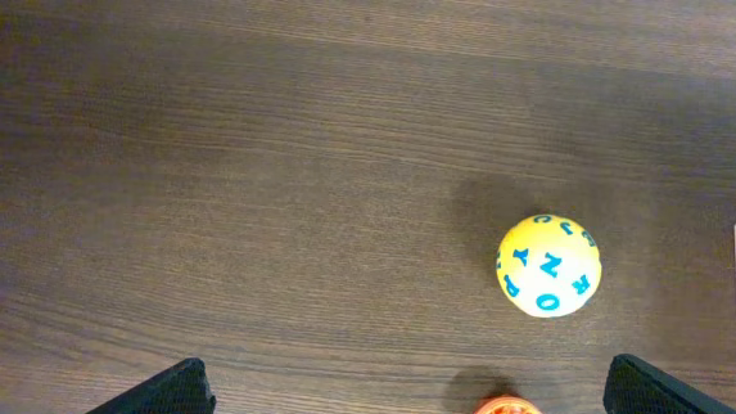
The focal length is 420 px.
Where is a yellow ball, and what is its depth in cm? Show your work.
Location: (549, 268)
Edge pixels: (496, 266), (600, 266)
Span in pixels = 600 - 496 = 104 px
Real span ≈ 6.2 cm
Depth = focal length · real span / span in pixels = 420 · 6.2 / 104 = 25.0 cm
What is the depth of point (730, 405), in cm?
28.7
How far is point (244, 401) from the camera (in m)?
0.286
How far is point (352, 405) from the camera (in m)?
0.286
